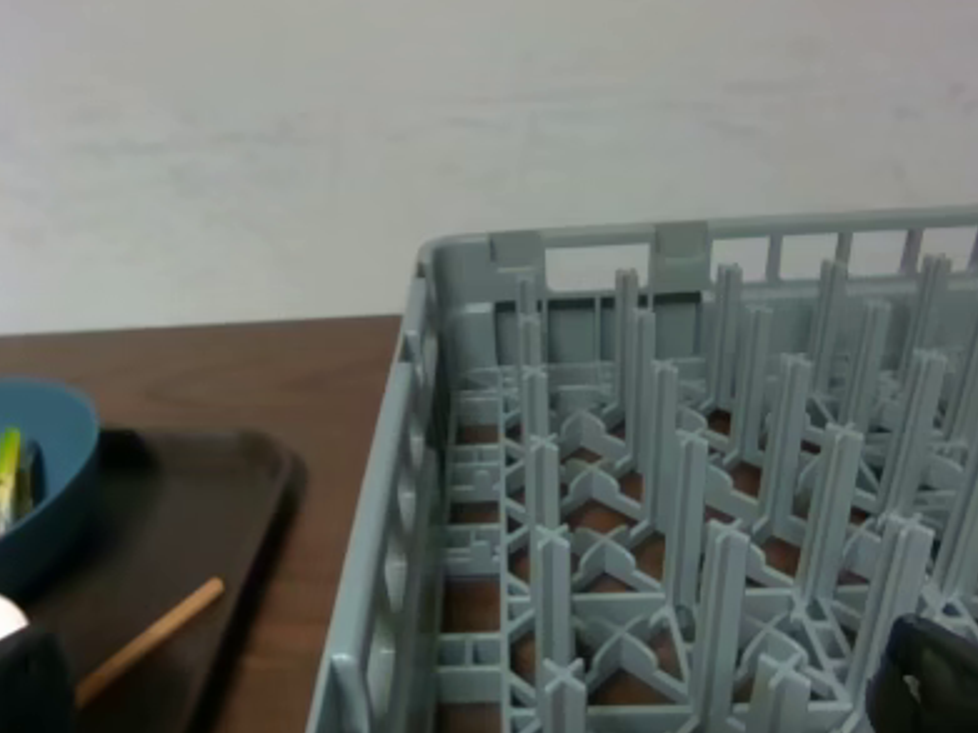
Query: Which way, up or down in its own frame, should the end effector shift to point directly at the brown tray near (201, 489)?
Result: down
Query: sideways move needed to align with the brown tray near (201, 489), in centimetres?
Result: left by 14.1 centimetres
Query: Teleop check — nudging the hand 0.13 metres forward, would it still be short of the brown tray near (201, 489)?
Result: yes
